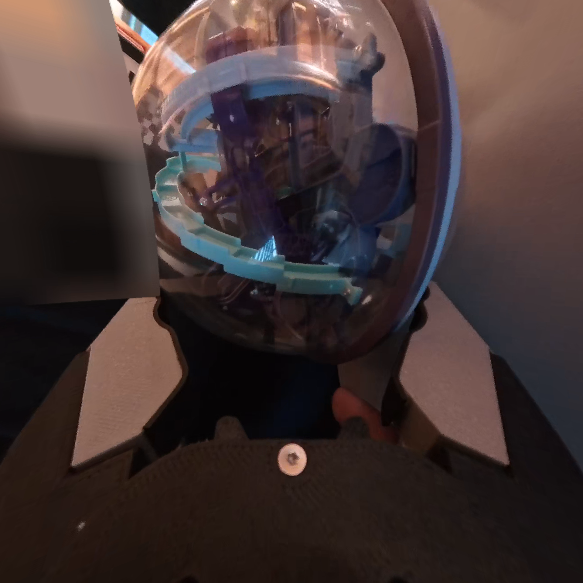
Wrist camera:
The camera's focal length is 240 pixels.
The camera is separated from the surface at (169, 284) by 102mm.
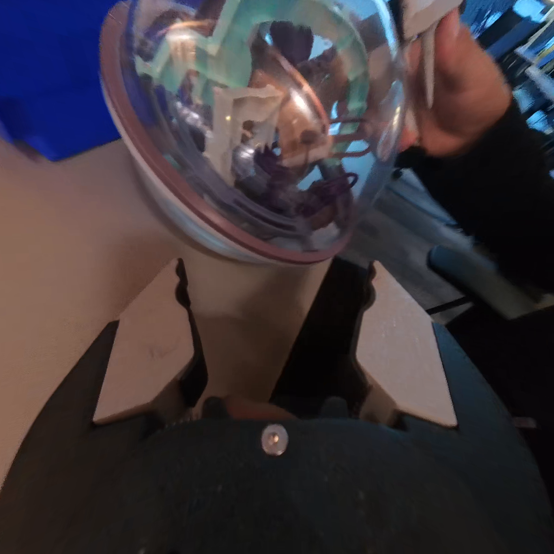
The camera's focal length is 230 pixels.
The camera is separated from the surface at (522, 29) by 1303mm.
